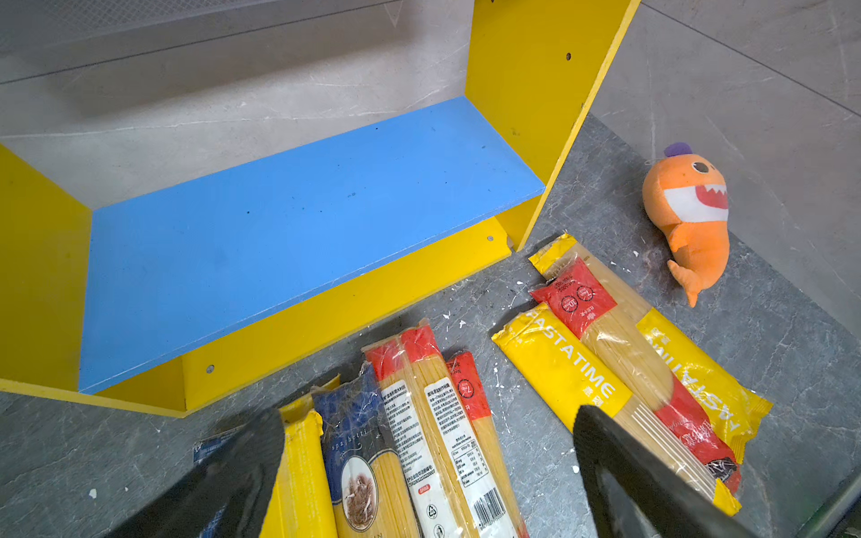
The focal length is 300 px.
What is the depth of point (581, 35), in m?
0.26
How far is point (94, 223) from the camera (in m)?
0.33
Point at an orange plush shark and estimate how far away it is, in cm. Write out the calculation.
Pixel: (689, 210)
Endpoints: (666, 148), (718, 278)
Span in pixels = √((718 − 666)² + (278 − 148)²) = 140 px
Real span ≈ 20.5 cm
Distance = focal length × real span ÷ span in pixels = 300 × 20.5 ÷ 140 = 43.9 cm
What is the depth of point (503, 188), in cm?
37.0
